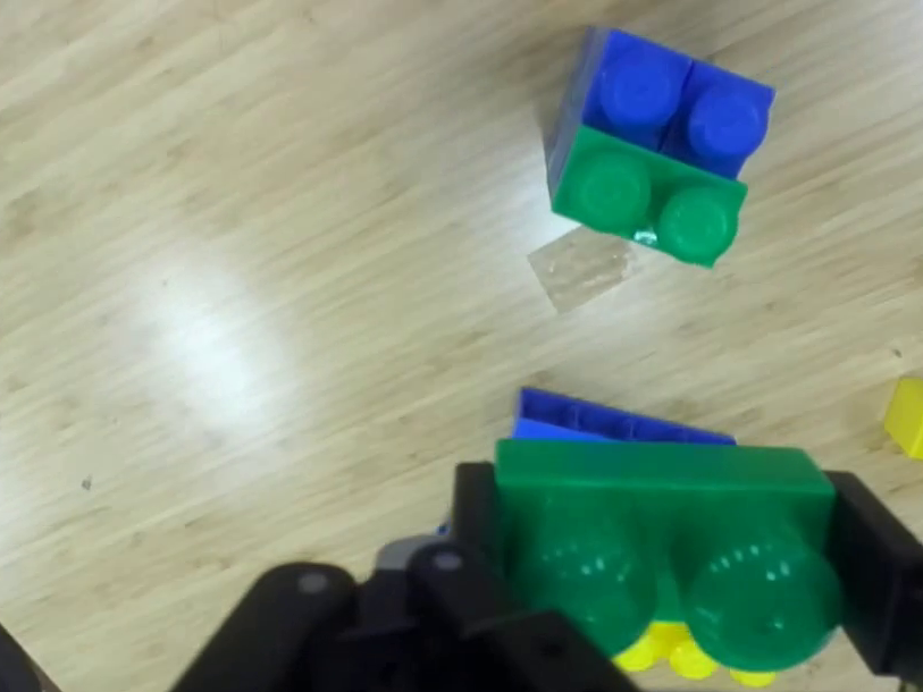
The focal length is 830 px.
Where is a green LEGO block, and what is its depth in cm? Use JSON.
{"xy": [635, 194], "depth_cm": 27.8}
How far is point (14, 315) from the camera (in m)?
0.47
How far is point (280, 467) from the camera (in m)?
0.50
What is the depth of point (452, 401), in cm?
47.8
